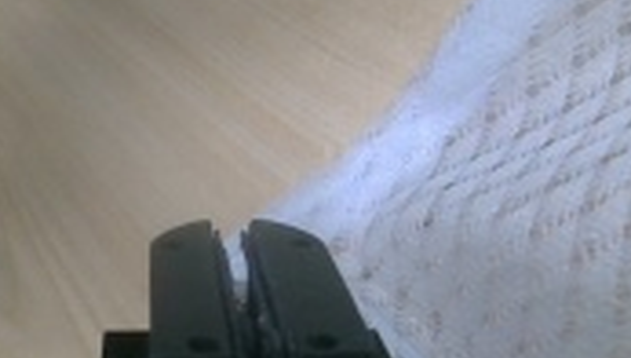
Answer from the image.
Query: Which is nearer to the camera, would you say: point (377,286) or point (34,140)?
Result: point (377,286)
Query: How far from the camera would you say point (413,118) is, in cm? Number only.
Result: 15.7
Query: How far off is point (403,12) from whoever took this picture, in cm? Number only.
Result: 17.2
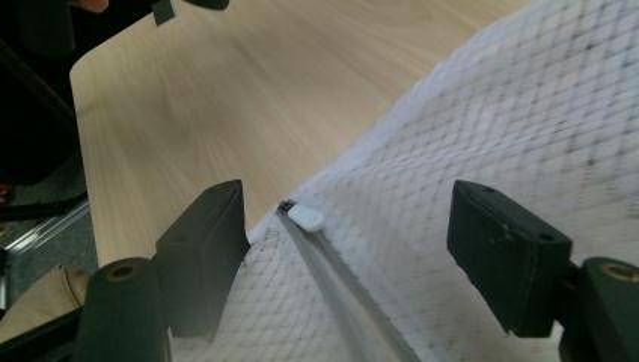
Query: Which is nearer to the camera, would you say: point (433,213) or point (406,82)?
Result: point (433,213)
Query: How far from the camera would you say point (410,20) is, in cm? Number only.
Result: 21.8
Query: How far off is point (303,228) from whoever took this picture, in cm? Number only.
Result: 15.4
